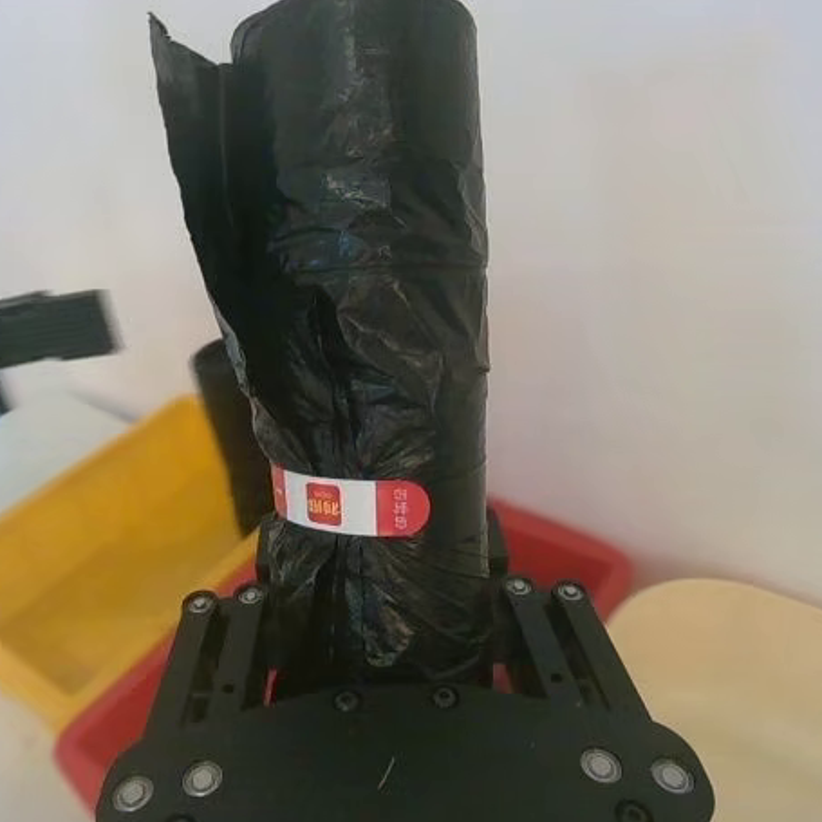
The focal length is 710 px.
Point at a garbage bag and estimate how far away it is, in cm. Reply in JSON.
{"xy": [326, 150], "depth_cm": 11.7}
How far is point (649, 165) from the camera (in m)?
0.284
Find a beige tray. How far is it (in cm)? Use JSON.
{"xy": [795, 701], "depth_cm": 32.5}
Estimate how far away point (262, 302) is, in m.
0.127
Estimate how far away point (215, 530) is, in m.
0.531
